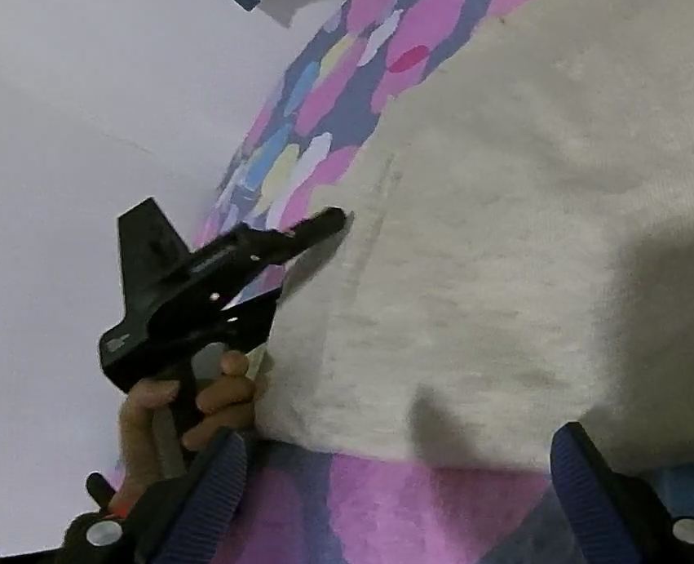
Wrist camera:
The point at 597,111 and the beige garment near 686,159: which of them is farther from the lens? point at 597,111
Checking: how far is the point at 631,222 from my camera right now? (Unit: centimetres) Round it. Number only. 15
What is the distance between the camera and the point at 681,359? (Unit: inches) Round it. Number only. 4
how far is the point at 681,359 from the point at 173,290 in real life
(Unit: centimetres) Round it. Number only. 25
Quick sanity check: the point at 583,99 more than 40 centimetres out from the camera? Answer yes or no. No
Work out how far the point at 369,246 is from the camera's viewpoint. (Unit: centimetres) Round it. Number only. 30
